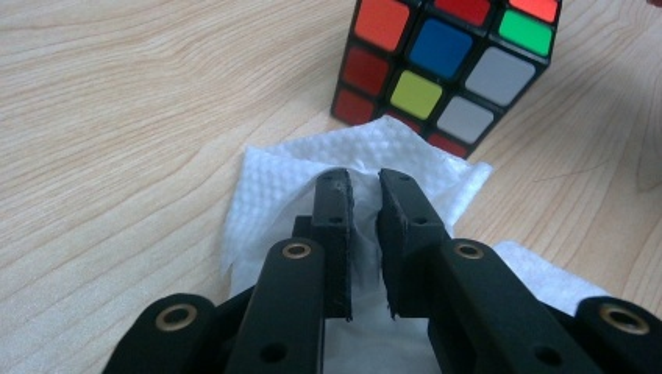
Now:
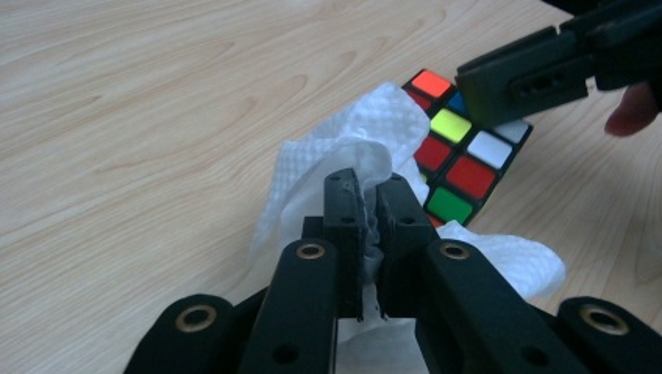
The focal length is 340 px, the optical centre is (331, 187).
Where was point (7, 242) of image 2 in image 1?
out of view
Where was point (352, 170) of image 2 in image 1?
moved
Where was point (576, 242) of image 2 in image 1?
[577, 147]
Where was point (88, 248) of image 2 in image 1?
out of view
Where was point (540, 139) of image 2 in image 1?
hidden
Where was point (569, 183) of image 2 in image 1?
[569, 89]
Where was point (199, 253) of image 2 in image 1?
[125, 131]
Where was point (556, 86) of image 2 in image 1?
moved
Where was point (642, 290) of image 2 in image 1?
[643, 197]
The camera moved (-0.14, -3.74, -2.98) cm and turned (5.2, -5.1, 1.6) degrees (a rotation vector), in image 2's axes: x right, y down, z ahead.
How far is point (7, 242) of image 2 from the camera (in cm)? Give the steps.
Same point in image 1: out of view, so can't triangulate
Depth by eye ≈ 15.2 cm
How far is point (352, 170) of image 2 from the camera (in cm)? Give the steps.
Same point in image 1: it moved, so can't triangulate
Depth by eye ≈ 9.1 cm
